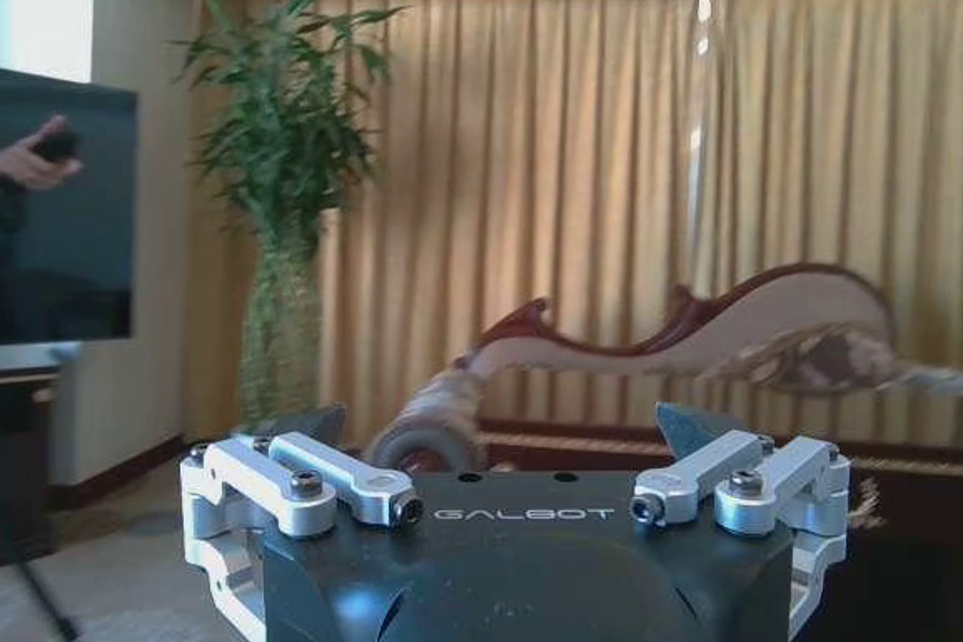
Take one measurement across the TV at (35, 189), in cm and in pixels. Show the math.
Physical span ≈ 91.3 cm
Opposite edges: (35, 75), (35, 342)
Apparent span = 342 - 75 = 267 px
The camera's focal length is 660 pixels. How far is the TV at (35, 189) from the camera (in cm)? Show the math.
Distance from the camera = focal length * physical span / apparent span = 660 * 91.3 / 267 = 225.7 cm
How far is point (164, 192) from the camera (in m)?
3.110
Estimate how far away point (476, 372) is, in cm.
252.0
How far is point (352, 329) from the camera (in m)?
3.256
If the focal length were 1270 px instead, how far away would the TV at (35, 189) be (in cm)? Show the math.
Distance from the camera = focal length * physical span / apparent span = 1270 * 91.3 / 267 = 434.3 cm
